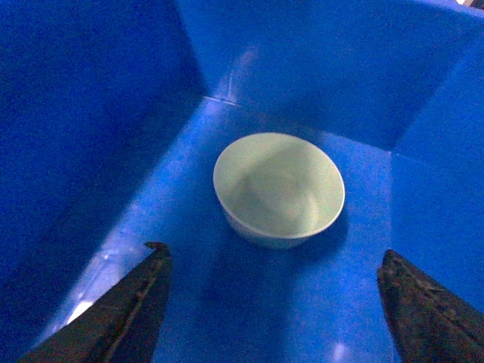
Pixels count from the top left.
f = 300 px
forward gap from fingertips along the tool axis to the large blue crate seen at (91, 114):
19.2 centimeters
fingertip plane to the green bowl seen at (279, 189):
20.0 centimeters
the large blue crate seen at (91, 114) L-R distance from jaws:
left 15.4 centimeters
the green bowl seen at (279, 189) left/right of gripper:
right
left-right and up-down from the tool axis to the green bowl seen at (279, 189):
right 2.1 centimeters, down 9.1 centimeters
